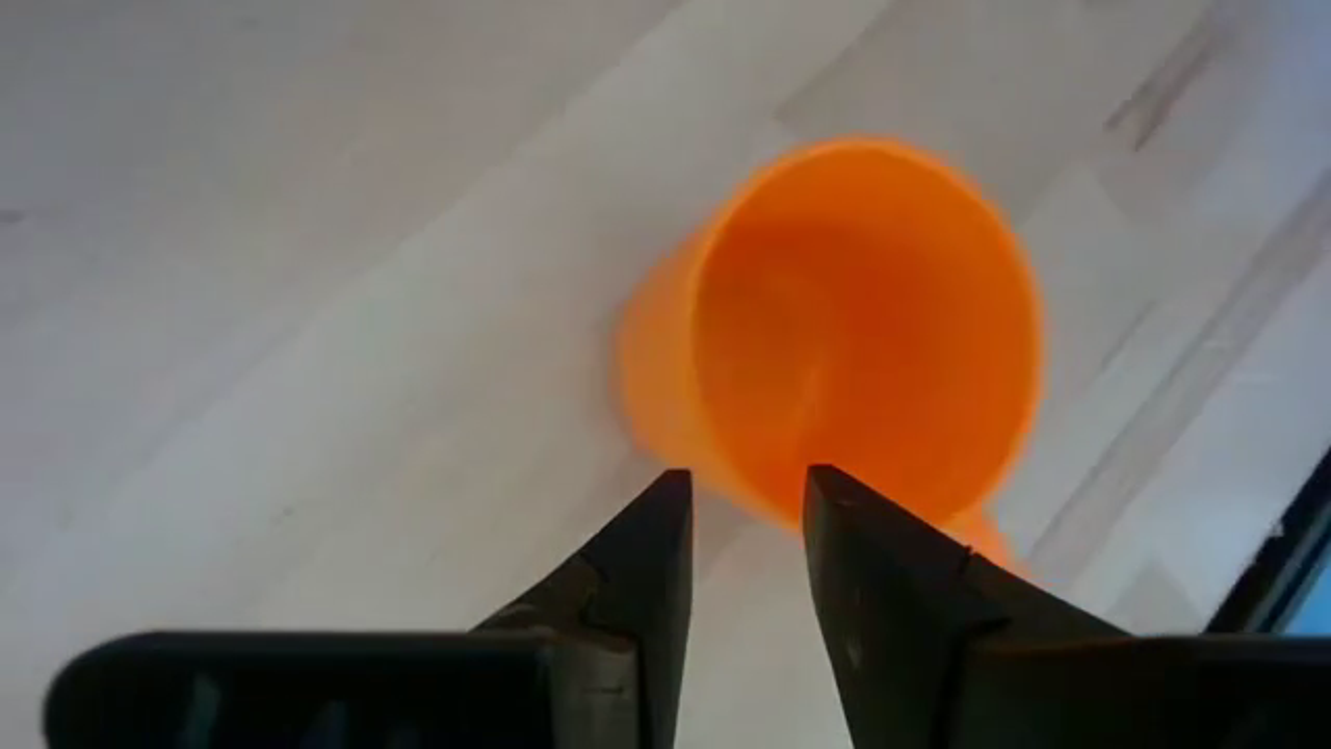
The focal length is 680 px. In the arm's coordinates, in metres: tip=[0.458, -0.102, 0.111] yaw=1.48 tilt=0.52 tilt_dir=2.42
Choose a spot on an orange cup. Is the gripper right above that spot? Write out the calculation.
Orange cup: at (828, 331)
Going straight down, the gripper lands at: (594, 463)
Error right in the image ~ 0.072 m
Error up in the image ~ 0.043 m
Image right, in the arm's axes = (cos(yaw), sin(yaw)) = (cos(1.48), sin(1.48)) = (0.091, 0.996)
Image up, in the arm's axes = (-sin(yaw), cos(yaw)) = (-0.996, 0.091)
Move = error right * image right + error up * image up = 0.072 * (0.091, 0.996) + 0.043 * (-0.996, 0.091) = (-0.036, 0.076) m
Target = tip + move = (0.458, -0.102) + (-0.036, 0.076) = (0.422, -0.026) m
Length of the move = sqrt((-0.036)**2 + 0.076**2) = 0.084 m
Lined up (within 0.02 m)? 0.084 >= 0.02, so no
